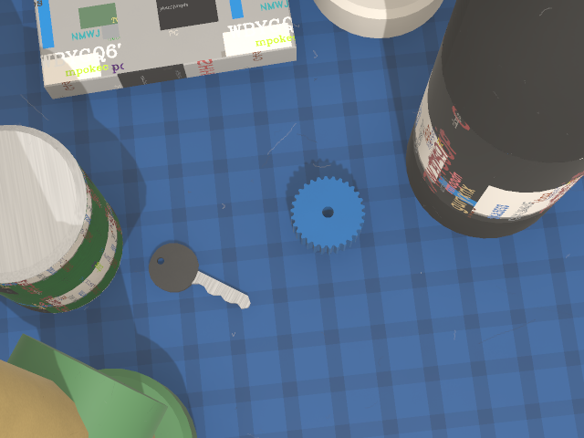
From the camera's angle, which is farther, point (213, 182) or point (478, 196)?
point (213, 182)

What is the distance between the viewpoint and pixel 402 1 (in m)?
0.582

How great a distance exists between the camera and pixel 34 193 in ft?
1.582

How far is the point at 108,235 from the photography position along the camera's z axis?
54.0cm

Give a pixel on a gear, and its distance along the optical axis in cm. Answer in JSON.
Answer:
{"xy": [332, 204], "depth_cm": 57.4}

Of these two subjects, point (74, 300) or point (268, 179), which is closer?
point (74, 300)

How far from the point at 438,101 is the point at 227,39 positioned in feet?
0.548

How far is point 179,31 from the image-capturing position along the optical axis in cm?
59.3

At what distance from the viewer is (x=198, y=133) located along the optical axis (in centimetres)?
60.3

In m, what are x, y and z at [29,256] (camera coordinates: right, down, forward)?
(-0.117, 0.017, 0.476)

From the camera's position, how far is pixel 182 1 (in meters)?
0.597

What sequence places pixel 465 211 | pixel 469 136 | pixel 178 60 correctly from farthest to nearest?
pixel 178 60, pixel 465 211, pixel 469 136

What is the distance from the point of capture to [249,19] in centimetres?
59.4

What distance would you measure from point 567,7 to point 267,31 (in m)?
0.276

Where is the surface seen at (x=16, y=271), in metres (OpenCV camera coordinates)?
(-0.122, 0.023, 0.475)

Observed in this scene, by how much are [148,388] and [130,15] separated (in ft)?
0.682

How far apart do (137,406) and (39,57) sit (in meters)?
0.286

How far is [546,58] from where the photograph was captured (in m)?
0.355
